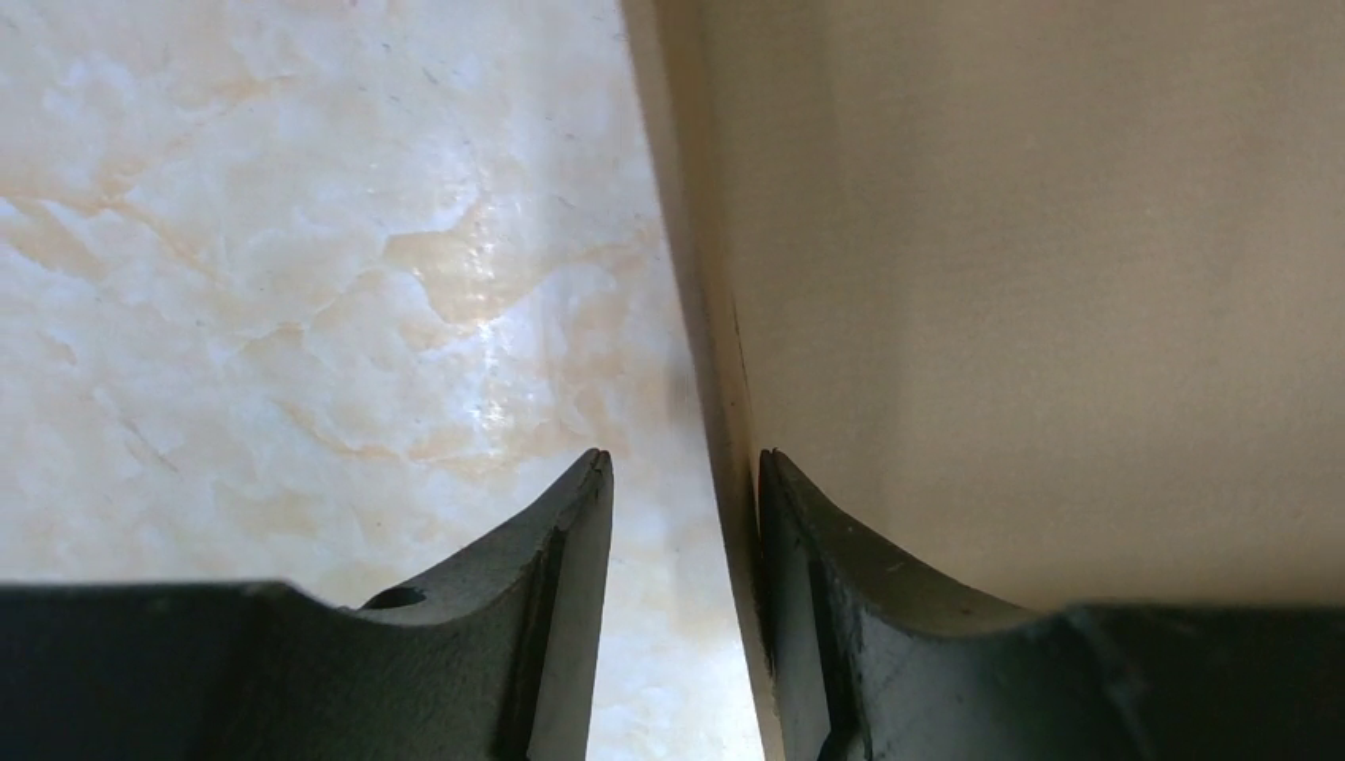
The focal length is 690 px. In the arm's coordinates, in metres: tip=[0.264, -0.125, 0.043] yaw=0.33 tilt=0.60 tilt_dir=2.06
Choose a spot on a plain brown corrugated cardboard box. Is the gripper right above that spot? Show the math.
Plain brown corrugated cardboard box: pixel (1006, 194)
Spot straight below the gripper: (696, 423)
Gap right in the image ~ 0.070 m
Gap up in the image ~ 0.059 m
Image right, in the arm's axes = (cos(yaw), sin(yaw)) = (cos(0.33), sin(0.33)) = (0.946, 0.324)
Image up, in the arm's axes = (-sin(yaw), cos(yaw)) = (-0.324, 0.946)
Move = gap right * image right + gap up * image up = 0.070 * (0.946, 0.324) + 0.059 * (-0.324, 0.946) = (0.047, 0.078) m
Target = tip + move = (0.264, -0.125) + (0.047, 0.078) = (0.311, -0.047) m
Distance to move = sqrt(0.047**2 + 0.078**2) = 0.091 m
Lined up (within 0.02 m)? 0.091 >= 0.02, so no
